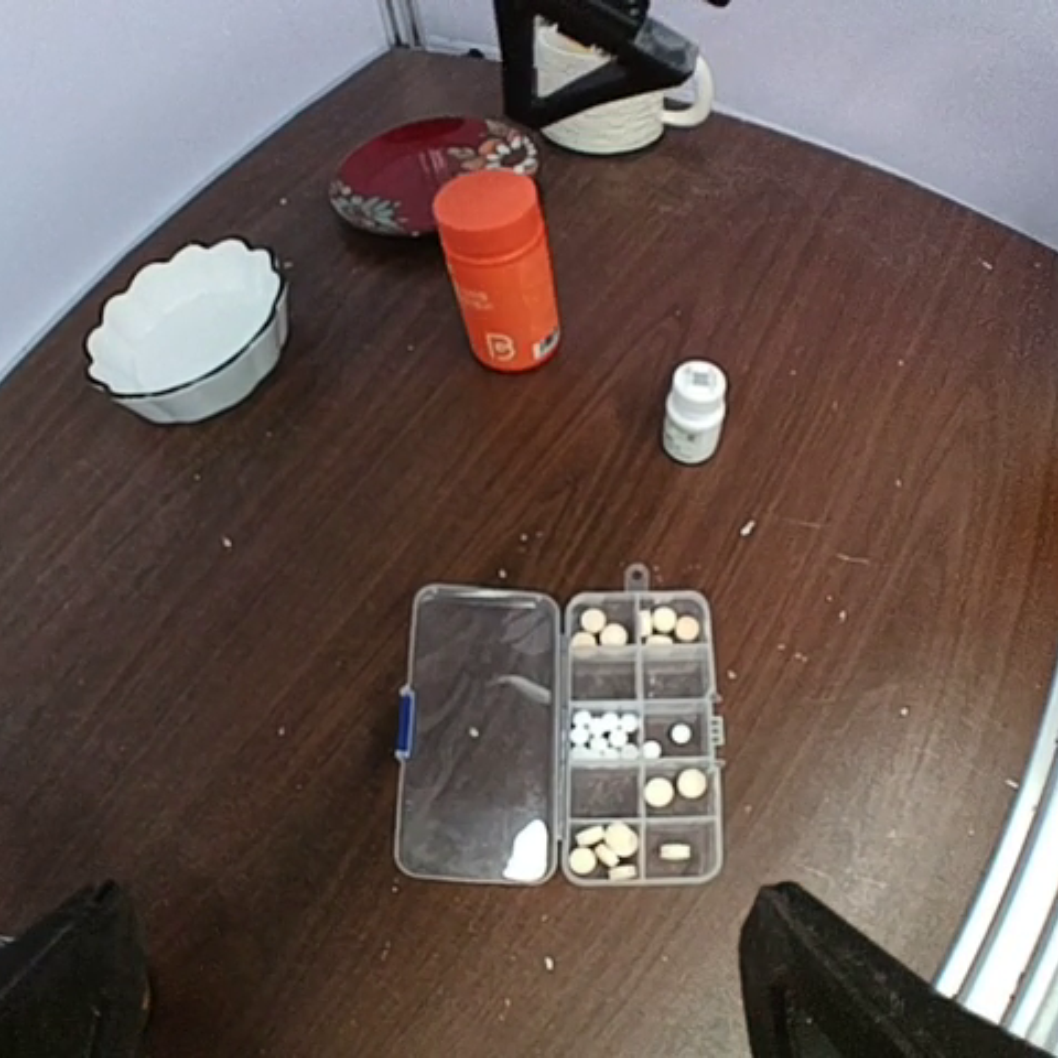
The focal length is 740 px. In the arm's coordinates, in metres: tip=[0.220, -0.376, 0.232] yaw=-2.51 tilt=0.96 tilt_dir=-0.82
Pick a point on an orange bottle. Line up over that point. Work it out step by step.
Orange bottle: at (488, 210)
Going straight down, the gripper lands at: (531, 940)
Offset right in the picture ≈ 0.004 m
Offset up in the picture ≈ 0.307 m
Picture right, in the arm's axes = (cos(yaw), sin(yaw)) = (cos(-2.51), sin(-2.51)) = (-0.807, -0.590)
Picture up, in the arm's axes = (-sin(yaw), cos(yaw)) = (0.590, -0.807)
Move = offset right × picture right + offset up × picture up = 0.004 × (-0.807, -0.590) + 0.307 × (0.590, -0.807) = (0.178, -0.250) m
Goal = tip + move = (0.220, -0.376) + (0.178, -0.250) = (0.398, -0.626) m
Distance to move = √(0.178² + (-0.250)²) = 0.307 m
Lined up already (within 0.02 m)? 0.307 ≥ 0.02, so no
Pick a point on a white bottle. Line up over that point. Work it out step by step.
White bottle: at (693, 424)
Going straight down, the gripper lands at: (531, 940)
Offset right in the picture ≈ 0.092 m
Offset up in the picture ≈ 0.225 m
Picture right, in the arm's axes = (cos(yaw), sin(yaw)) = (cos(-2.51), sin(-2.51)) = (-0.807, -0.590)
Picture up, in the arm's axes = (-sin(yaw), cos(yaw)) = (0.590, -0.807)
Move = offset right × picture right + offset up × picture up = 0.092 × (-0.807, -0.590) + 0.225 × (0.590, -0.807) = (0.059, -0.236) m
Goal = tip + move = (0.220, -0.376) + (0.059, -0.236) = (0.279, -0.612) m
Distance to move = √(0.059² + (-0.236)²) = 0.243 m
Lined up already (within 0.02 m)? 0.243 ≥ 0.02, so no
